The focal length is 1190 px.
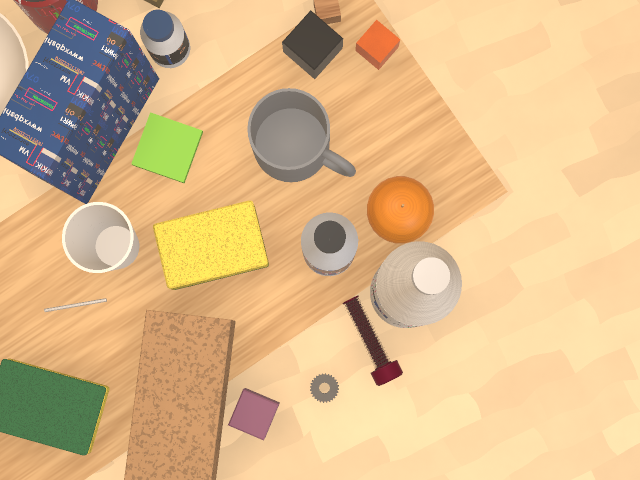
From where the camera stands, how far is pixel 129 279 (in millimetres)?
1261

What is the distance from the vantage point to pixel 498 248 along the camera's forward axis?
1.26 metres

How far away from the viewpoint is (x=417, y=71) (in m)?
1.28

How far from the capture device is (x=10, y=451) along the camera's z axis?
1.25 m

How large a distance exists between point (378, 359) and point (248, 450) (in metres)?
0.17

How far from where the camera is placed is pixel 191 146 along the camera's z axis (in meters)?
1.26

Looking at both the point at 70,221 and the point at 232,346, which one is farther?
the point at 232,346

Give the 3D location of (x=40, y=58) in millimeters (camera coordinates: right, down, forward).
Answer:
(-253, -165, 1078)

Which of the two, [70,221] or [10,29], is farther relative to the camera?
[10,29]

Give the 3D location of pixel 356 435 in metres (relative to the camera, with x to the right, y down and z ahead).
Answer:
(0.038, 0.205, 1.247)

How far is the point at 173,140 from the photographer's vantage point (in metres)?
1.26

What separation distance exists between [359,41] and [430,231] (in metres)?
0.21

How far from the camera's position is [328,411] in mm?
1249

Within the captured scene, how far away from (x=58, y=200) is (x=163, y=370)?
0.23 meters

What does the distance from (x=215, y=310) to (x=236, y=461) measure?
0.16 metres

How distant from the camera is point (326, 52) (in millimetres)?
1236
